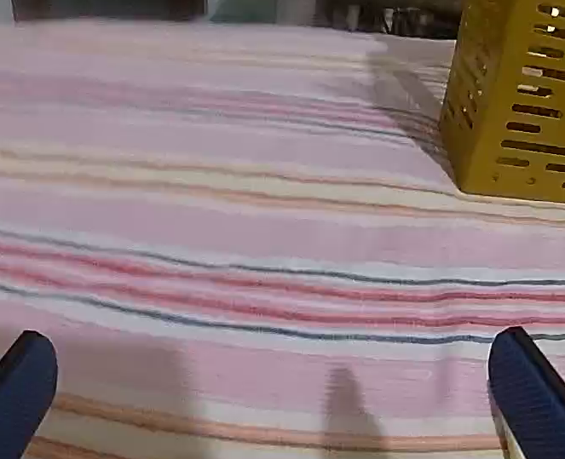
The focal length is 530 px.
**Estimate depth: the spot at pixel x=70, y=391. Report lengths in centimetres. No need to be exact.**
Around 17 cm.

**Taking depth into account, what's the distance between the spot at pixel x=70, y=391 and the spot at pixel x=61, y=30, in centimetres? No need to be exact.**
Close to 34 cm.

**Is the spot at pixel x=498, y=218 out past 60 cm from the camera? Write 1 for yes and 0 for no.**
0

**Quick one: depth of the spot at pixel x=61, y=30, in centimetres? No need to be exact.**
Close to 39 cm.

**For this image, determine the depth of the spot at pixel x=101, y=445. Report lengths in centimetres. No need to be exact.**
Depth: 15 cm.

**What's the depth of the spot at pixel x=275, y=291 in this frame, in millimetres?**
Roughly 211 mm.

